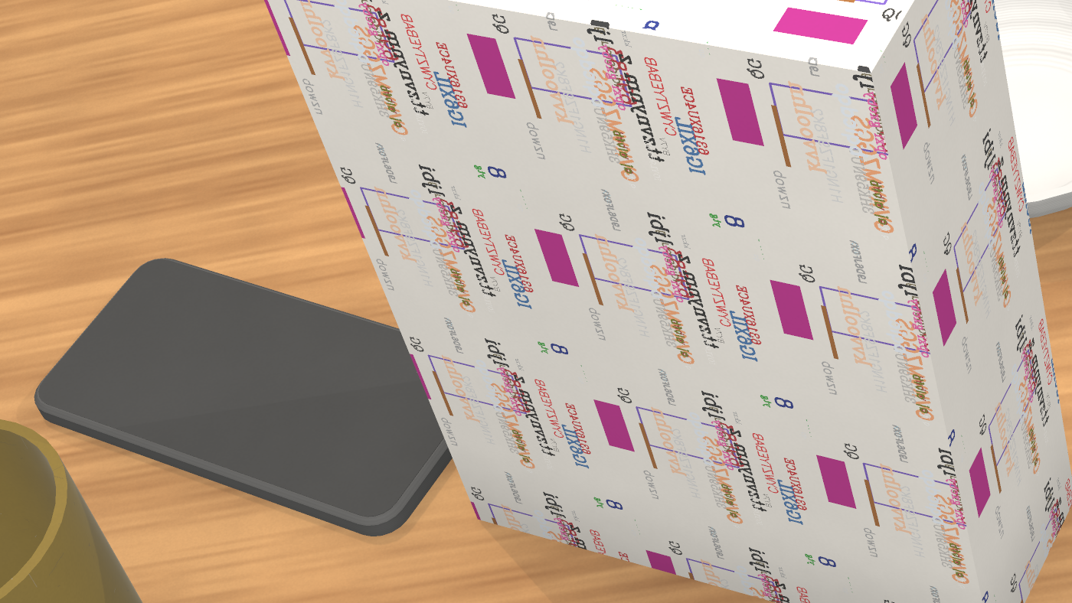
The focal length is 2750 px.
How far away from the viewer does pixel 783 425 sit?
669 millimetres

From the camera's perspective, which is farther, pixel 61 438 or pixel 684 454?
pixel 61 438

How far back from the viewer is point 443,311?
2.314ft

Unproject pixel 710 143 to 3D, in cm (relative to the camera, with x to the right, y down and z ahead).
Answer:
(3.8, -3.5, 60.1)

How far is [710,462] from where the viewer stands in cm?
69.8

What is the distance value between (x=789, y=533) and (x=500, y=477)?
9.1 cm

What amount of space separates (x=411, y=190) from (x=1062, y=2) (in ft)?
0.877

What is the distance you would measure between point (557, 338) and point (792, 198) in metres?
0.106

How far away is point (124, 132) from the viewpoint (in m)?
0.938

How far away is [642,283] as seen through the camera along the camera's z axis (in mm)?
653

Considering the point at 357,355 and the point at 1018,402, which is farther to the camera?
the point at 357,355

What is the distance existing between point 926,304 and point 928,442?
0.047 m

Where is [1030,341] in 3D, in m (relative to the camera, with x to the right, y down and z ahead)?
(0.122, 0.010, 0.676)

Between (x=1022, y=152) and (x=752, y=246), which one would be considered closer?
(x=752, y=246)

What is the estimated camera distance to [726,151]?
0.600m

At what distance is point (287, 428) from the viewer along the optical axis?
0.811 metres

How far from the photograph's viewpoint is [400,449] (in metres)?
0.795
